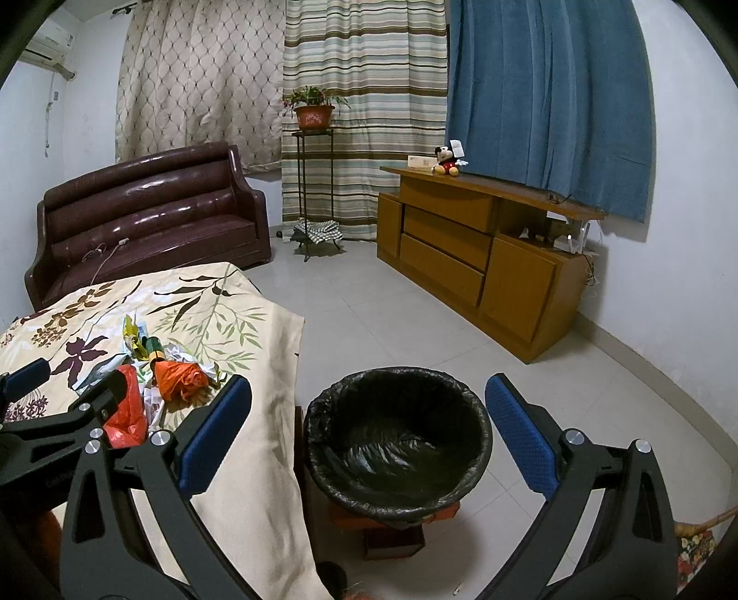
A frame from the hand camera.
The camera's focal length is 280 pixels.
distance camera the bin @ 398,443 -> 44.6 cm
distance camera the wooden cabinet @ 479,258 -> 123.6 cm
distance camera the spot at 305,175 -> 206.2 cm
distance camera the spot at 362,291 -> 168.6 cm
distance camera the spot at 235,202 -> 201.6 cm
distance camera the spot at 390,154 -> 202.3 cm
